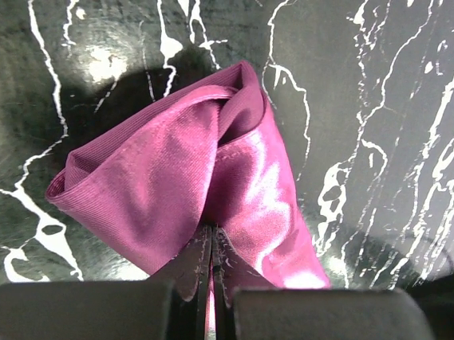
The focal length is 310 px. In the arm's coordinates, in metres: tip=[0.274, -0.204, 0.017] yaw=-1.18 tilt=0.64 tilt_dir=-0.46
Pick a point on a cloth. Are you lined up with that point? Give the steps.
Cloth: at (201, 157)
Spot straight below the gripper: (204, 224)
Offset right in the picture ≈ -0.013 m
Offset up in the picture ≈ 0.045 m
Picture right, in the arm's axes = (cos(yaw), sin(yaw)) = (cos(-1.18), sin(-1.18)) = (0.381, -0.925)
Picture up, in the arm's axes = (-sin(yaw), cos(yaw)) = (0.925, 0.381)
Move = offset right · picture right + offset up · picture up = -0.013 · (0.381, -0.925) + 0.045 · (0.925, 0.381) = (0.037, 0.029) m
Goal = tip + move = (0.274, -0.204) + (0.037, 0.029) = (0.311, -0.175) m
Distance to move = √(0.037² + 0.029²) = 0.047 m
Lined up (within 0.02 m)? 0.047 ≥ 0.02, so no
